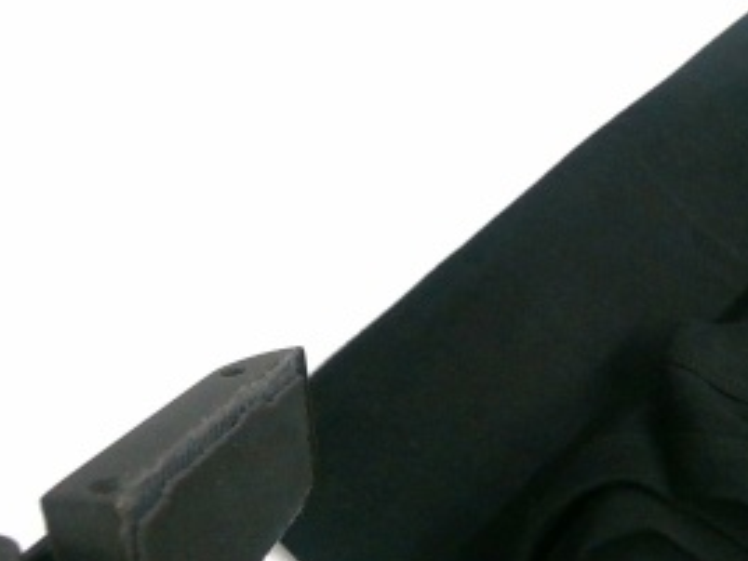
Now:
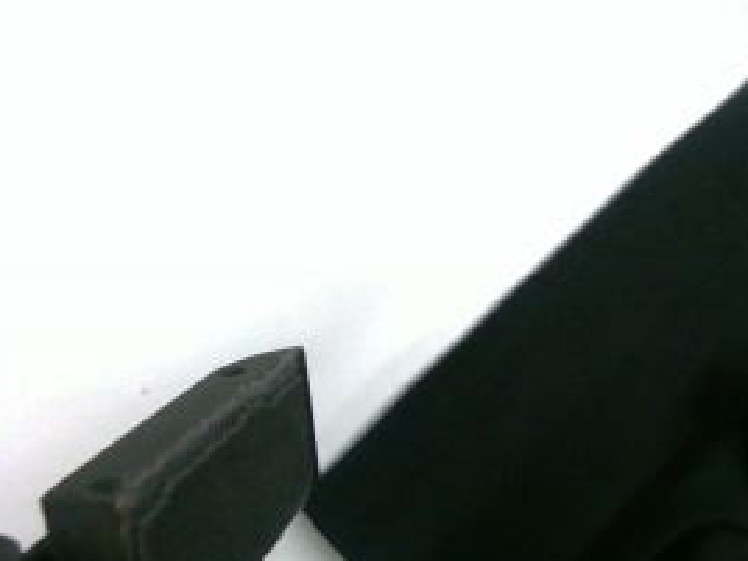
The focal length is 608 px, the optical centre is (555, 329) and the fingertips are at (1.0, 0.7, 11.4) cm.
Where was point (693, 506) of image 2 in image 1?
[594, 467]
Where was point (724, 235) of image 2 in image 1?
[651, 212]
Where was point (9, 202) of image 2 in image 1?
out of view
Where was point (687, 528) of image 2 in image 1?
[588, 488]
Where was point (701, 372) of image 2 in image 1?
[621, 343]
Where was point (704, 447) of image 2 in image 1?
[616, 413]
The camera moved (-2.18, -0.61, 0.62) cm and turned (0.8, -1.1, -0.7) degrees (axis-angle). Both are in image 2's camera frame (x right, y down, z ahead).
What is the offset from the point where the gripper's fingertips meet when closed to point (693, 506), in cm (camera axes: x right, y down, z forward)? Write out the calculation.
Same point in image 1: (594, 467)
Lens distortion: small
Without the rotation = (594, 467) rotated by (-0.8, 1.1, 0.7) degrees = (604, 477)
Shift in x = 604 - 693 = -89 px
Pixels from centre = 604 - 555 = 49 px
Depth = (focal length · move right - pixels from centre · move ahead) / shift = (608 · (-2.18) - 49 · 0.62) / (-89) = (-1325.44 - 30.38) / (-89) = -1355.82 / (-89) = 15.2 cm
Right of the camera = (x - centre x) · depth / focal length = (693 - 555) · 15.2 / 608 = 3.4 cm
Down from the camera = (y - centre y) · depth / focal length = (506 - 329) · 15.2 / 608 = 4.4 cm
From the fingertips = (right, down, depth) - fingertips = (3.4, 4.4, 15.2) - (1.0, 0.7, 11.4) = (2.4, 3.7, 3.8) cm
Between the fingers? no
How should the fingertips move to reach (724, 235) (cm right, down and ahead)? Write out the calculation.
Same point in image 1: (651, 212)
Lens distortion: small
Without the rotation = (651, 212) rotated by (-0.8, 1.1, 0.7) degrees = (664, 222)
Shift in x = 664 - 724 = -60 px
Pixels from centre = 664 - 555 = 109 px
Depth = (focal length · move right - pixels from centre · move ahead) / shift = (608 · (-2.18) - 109 · 0.62) / (-60) = (-1325.44 - 67.58) / (-60) = -1393.02 / (-60) = 23.2 cm
Right of the camera = (x - centre x) · depth / focal length = (724 - 555) · 23.2 / 608 = 6.4 cm
Down from the camera = (y - centre y) · depth / focal length = (235 - 329) · 23.2 / 608 = -3.6 cm
From the fingertips = (right, down, depth) - fingertips = (6.4, -3.6, 23.2) - (1.0, 0.7, 11.4) = (5.4, -4.3, 11.8) cm
Between the fingers? no
